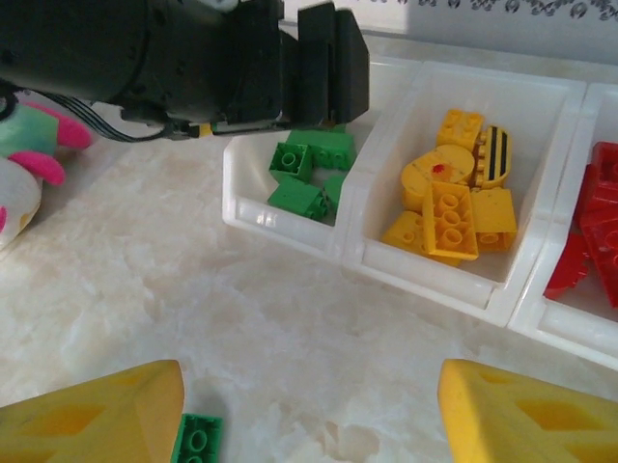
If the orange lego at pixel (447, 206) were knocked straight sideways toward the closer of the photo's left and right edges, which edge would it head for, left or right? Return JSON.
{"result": "right"}
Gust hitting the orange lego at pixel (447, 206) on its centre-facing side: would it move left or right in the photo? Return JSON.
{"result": "right"}
